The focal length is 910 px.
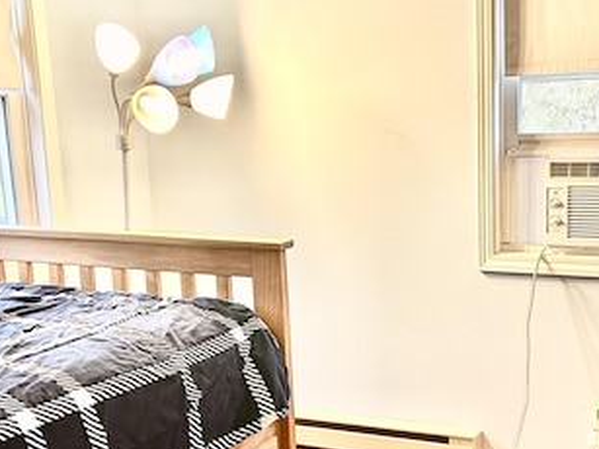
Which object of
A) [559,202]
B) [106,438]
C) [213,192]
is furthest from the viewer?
[213,192]

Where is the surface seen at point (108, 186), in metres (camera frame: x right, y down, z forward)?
(-0.71, -0.14, 3.49)

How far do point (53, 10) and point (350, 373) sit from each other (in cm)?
162

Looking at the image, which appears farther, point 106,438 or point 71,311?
point 71,311

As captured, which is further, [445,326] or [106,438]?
[445,326]

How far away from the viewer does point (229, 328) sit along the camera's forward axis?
84.8 inches

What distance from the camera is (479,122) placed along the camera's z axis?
2909 millimetres

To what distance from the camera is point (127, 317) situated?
2.16 metres

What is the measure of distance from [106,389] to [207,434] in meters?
0.32

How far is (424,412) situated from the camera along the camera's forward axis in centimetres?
315

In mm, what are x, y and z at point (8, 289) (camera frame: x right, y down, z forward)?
(-774, 177, 2504)

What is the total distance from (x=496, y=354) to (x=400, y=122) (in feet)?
2.75

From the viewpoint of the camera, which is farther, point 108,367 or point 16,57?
point 16,57

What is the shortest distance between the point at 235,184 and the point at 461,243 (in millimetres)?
898

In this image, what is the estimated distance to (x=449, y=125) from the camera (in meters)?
2.97

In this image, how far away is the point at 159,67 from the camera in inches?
124

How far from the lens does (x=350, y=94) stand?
3125 millimetres

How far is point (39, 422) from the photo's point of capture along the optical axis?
160 centimetres

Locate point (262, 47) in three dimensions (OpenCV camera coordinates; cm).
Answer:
(-13, -62, 327)

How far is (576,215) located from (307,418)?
1226 millimetres

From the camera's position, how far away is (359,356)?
3239 millimetres

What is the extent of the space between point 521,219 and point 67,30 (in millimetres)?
1696

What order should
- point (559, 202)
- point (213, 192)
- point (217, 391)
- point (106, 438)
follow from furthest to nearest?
point (213, 192) > point (559, 202) > point (217, 391) > point (106, 438)
